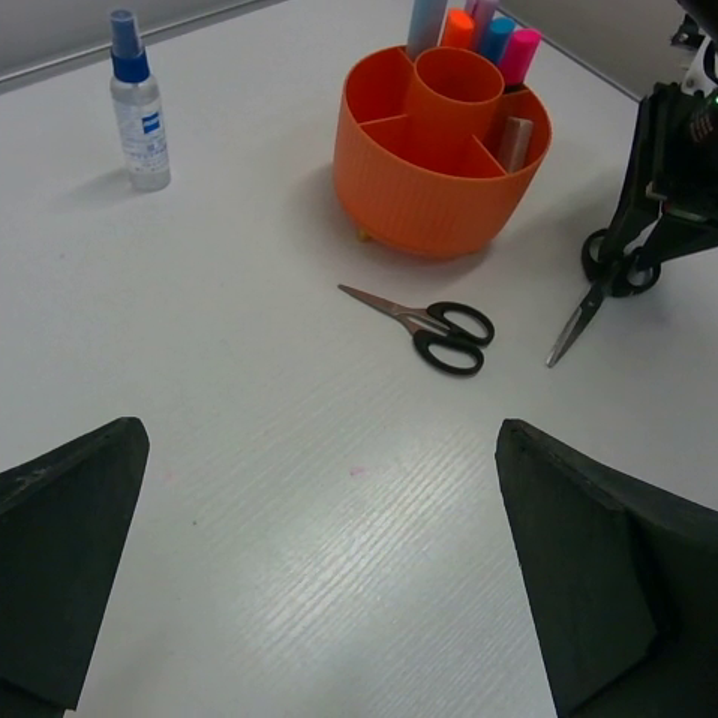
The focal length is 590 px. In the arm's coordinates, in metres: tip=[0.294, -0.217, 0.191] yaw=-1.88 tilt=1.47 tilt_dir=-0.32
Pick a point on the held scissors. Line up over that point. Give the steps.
Held scissors: at (591, 299)
Where the gripper would land: (284, 598)
Offset right in the image ≈ 0.225 m
Offset up in the image ≈ 0.222 m
Image right, in the arm's axes = (cos(yaw), sin(yaw)) = (cos(-1.88), sin(-1.88)) = (-0.304, -0.953)
Image up, in the arm's axes = (-sin(yaw), cos(yaw)) = (0.953, -0.304)
Move = offset right · image right + offset up · image up = 0.225 · (-0.304, -0.953) + 0.222 · (0.953, -0.304) = (0.143, -0.282) m
Goal = tip + move = (0.294, -0.217) + (0.143, -0.282) = (0.437, -0.499) m
Distance to move = √(0.143² + (-0.282)²) = 0.316 m
Lined up before moving (within 0.02 m)? 0.316 ≥ 0.02, so no
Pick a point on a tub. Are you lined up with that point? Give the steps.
Tub: at (442, 149)
Where the gripper would land: (284, 598)
Offset right in the image ≈ 0.090 m
Offset up in the image ≈ 0.276 m
Image right, in the arm's axes = (cos(yaw), sin(yaw)) = (cos(-1.88), sin(-1.88)) = (-0.304, -0.953)
Image up, in the arm's axes = (-sin(yaw), cos(yaw)) = (0.953, -0.304)
Move = offset right · image right + offset up · image up = 0.090 · (-0.304, -0.953) + 0.276 · (0.953, -0.304) = (0.236, -0.170) m
Goal = tip + move = (0.294, -0.217) + (0.236, -0.170) = (0.530, -0.387) m
Distance to move = √(0.236² + (-0.170)²) = 0.291 m
Lined up (within 0.02 m)? 0.291 ≥ 0.02, so no
